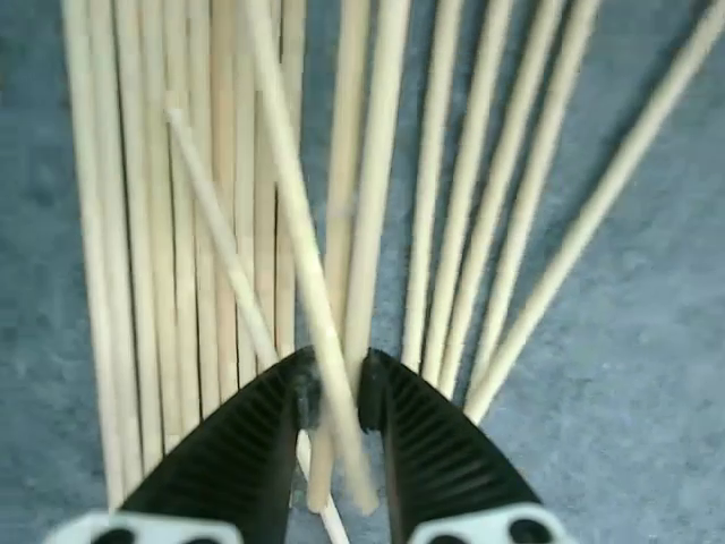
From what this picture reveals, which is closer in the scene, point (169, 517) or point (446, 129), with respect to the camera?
point (169, 517)

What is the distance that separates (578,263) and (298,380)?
0.294 ft

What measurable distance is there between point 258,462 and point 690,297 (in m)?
0.137

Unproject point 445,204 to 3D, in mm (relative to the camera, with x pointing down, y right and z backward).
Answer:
(-19, 21, -145)

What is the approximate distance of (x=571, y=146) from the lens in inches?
5.51

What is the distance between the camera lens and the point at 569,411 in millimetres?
168

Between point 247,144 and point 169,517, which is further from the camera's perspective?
point 247,144

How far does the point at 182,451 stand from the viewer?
0.091m

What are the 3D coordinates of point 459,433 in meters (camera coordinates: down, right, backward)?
(0.031, 0.017, -0.098)

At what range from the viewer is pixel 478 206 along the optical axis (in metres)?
0.144

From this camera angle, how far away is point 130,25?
12.4 cm

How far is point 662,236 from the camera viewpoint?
0.149 m

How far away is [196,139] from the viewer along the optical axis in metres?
0.135

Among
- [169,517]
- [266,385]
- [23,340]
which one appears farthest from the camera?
[23,340]

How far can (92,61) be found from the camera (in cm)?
12.5

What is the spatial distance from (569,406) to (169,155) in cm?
14.4

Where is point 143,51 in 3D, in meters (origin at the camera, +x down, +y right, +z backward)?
(-0.055, -0.057, -0.128)

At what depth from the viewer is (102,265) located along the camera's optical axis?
0.467ft

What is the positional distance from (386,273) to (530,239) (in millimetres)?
43

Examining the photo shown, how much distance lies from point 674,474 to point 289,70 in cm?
18.1

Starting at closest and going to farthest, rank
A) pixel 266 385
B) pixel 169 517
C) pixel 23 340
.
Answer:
pixel 169 517, pixel 266 385, pixel 23 340

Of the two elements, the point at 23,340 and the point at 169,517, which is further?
the point at 23,340

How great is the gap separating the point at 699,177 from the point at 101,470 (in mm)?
205
